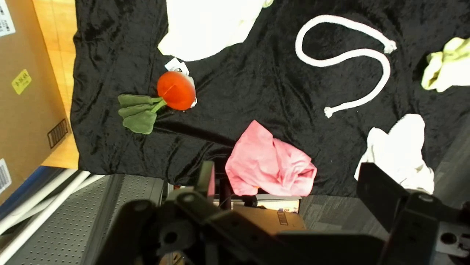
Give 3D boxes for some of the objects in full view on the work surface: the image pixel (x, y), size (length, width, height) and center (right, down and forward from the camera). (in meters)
- red radish plush toy: [176, 90], [0.183, 0.097, 0.064], [-0.167, -0.066, 0.592] m
- pink cloth: [257, 159], [0.223, 0.158, 0.067], [0.094, 0.095, 0.693] m

